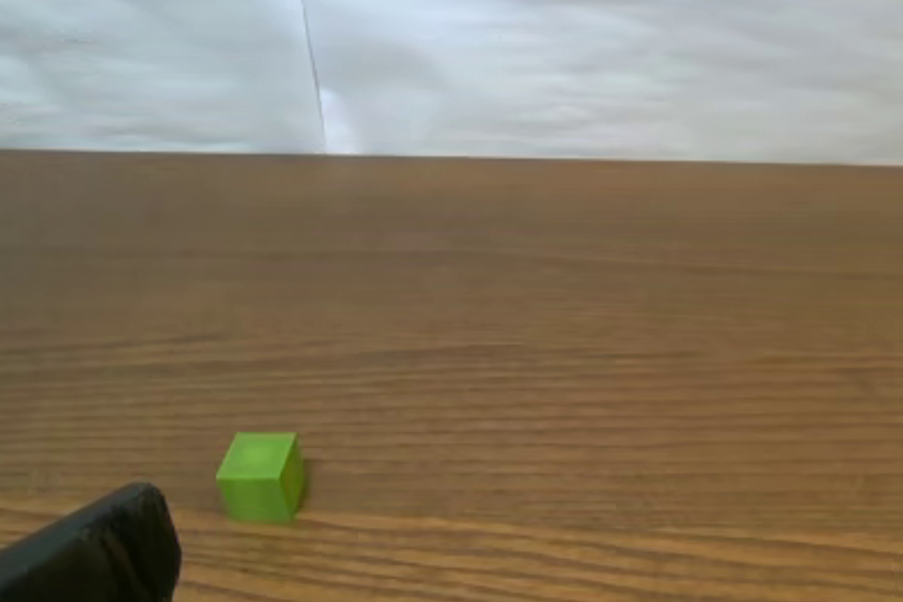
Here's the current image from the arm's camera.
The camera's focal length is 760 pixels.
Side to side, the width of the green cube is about 35 millimetres.
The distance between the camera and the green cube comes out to 306 millimetres.
